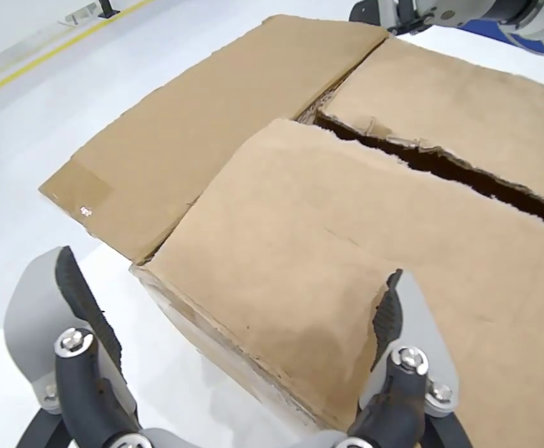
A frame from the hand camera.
If I'm looking through this camera, how far away is the surface at [126, 425] (mm)? Answer: 59 mm.
If I'm looking through this camera, how far away is the surface at [61, 404] (mm)? Answer: 60 mm.
If I'm looking through this camera, how far away is the surface at [103, 3] (mm)? Answer: 2508 mm.
